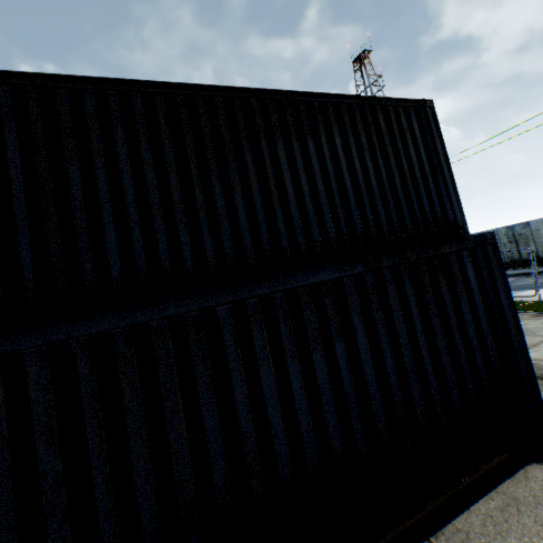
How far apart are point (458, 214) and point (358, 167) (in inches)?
98.9

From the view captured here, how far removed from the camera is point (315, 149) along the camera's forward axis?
5871 mm

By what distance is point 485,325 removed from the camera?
494 cm

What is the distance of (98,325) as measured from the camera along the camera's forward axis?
2.89 metres

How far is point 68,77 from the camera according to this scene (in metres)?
4.27

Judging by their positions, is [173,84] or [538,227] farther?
[538,227]

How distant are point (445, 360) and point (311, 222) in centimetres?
265

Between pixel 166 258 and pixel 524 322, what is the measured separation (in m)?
12.0

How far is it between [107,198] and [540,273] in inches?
1089

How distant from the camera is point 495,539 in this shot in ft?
12.6

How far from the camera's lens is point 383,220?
6312mm

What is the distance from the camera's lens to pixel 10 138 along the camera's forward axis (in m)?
3.96

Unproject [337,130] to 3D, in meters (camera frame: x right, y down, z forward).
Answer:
(1.17, -2.53, 6.10)

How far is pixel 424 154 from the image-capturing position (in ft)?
23.0

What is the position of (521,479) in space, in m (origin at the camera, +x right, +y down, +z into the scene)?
(3.03, 2.48, 4.60)

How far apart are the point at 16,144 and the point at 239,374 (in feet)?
12.0

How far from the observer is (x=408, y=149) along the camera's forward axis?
6.83 m

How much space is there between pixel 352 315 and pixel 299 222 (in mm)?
2043

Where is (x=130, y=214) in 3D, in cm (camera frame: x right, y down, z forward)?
(-179, -74, 446)
